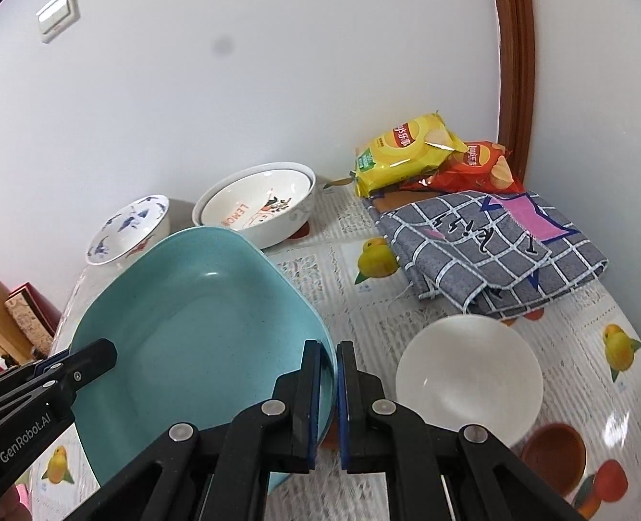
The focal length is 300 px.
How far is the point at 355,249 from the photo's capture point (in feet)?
1.280

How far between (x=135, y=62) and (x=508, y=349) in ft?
2.103

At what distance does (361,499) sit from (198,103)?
1.875ft

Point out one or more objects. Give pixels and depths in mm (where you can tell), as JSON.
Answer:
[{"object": "grey checked cloth", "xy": [490, 250], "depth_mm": 317}, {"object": "small brown dish", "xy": [553, 457]}, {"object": "plain white bowl", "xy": [469, 378], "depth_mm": 228}]

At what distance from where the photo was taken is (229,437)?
0.200ft

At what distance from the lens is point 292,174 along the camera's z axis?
1.570ft

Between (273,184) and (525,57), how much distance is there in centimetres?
56.1

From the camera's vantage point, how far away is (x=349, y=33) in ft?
1.263

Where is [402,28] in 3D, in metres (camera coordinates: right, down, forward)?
(0.138, -0.406, 0.382)

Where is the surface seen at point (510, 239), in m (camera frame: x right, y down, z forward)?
(0.241, -0.030, 0.321)

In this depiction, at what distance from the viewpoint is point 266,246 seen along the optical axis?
1.339 ft

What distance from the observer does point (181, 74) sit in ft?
1.249

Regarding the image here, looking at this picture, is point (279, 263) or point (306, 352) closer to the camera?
point (306, 352)

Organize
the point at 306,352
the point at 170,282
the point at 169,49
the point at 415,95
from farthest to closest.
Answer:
the point at 415,95 > the point at 169,49 > the point at 170,282 > the point at 306,352

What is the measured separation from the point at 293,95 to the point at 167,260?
403 mm

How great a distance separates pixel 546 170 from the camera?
0.462 meters

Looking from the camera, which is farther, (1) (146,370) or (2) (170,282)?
(2) (170,282)

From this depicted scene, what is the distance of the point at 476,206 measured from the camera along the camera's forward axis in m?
0.348
